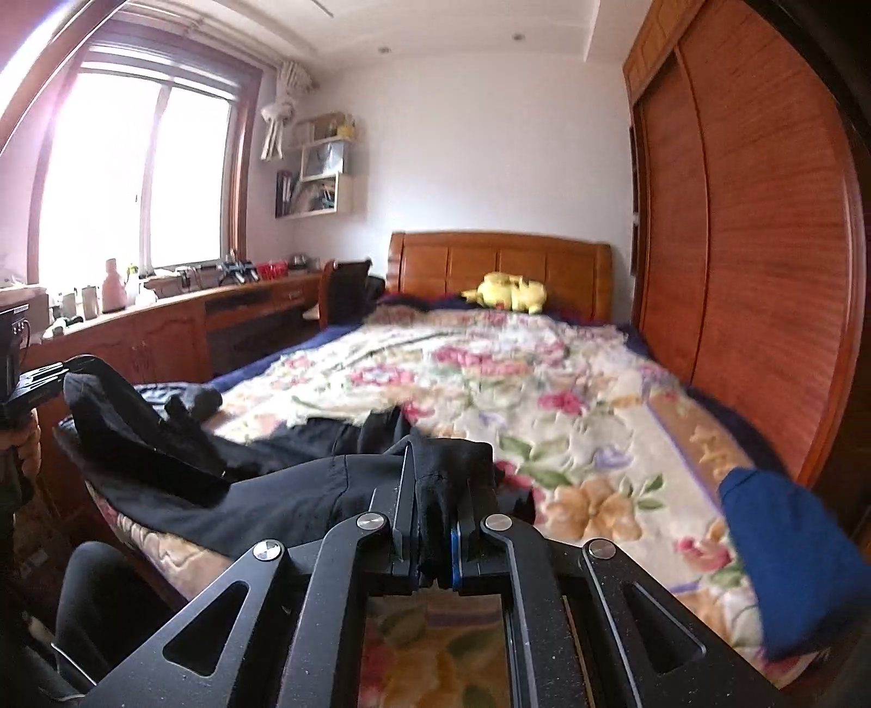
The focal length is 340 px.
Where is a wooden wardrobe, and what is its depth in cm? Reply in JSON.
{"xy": [703, 246], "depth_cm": 86.5}
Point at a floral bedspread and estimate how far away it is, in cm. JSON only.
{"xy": [621, 458], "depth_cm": 59.2}
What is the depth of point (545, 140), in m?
1.688
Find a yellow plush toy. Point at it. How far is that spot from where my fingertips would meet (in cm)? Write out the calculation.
Where the fingertips would meet: at (436, 466), depth ≈ 12.9 cm
Yellow plush toy: at (503, 291), depth ≈ 177.8 cm
Ahead = object depth − fingertip depth = 177.8 − 12.9 = 164.9 cm
Right of the fingertips ≈ 37.5 cm
Down from the fingertips ≈ -46.8 cm
Straight-line distance = √(ahead² + right² + down²) = √(164.9² + 37.5² + (-46.8)²) = 175.5 cm
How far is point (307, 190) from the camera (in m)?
2.021
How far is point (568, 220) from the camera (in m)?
1.820
